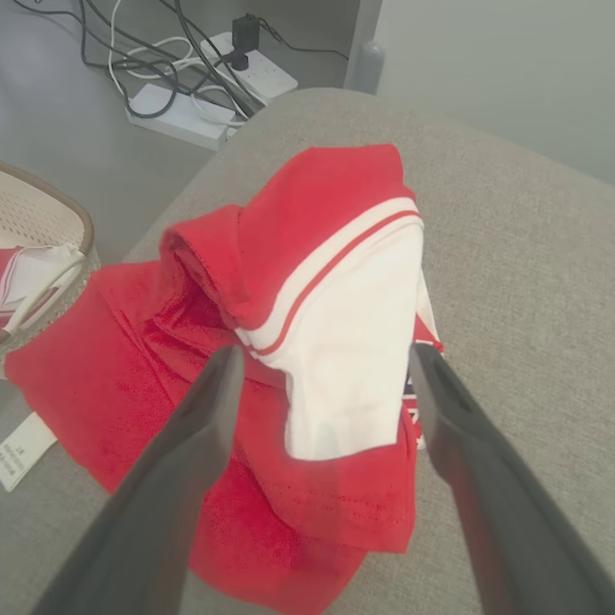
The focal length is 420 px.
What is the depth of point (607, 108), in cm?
55.0
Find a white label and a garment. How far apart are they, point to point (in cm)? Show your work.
White label: at (27, 442), depth ≈ 20.1 cm
Garment: at (308, 502), depth ≈ 16.9 cm
Offset across the image ≈ 14.0 cm
Depth offset = 20.1 - 16.9 = 3.2 cm
Straight-line distance = √(offset across the image² + depth offset²) = √(14.0² + 3.2²) = 14.4 cm
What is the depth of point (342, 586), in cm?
17.0
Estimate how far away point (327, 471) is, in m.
0.172
